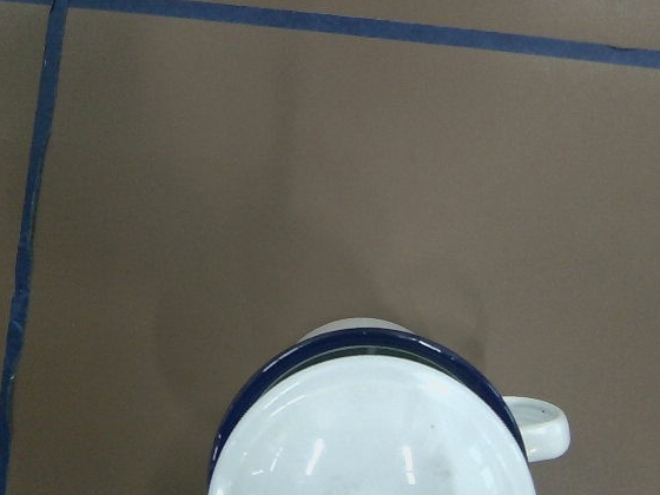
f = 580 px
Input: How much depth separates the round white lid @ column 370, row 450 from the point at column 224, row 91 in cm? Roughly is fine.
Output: 14
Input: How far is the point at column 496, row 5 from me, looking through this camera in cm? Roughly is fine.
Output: 29
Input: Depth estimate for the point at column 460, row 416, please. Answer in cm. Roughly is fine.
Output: 16
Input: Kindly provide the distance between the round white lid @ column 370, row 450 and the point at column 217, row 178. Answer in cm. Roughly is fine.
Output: 18
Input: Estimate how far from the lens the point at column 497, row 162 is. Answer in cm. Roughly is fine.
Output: 29
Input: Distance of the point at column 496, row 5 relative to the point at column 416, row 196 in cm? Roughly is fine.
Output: 11
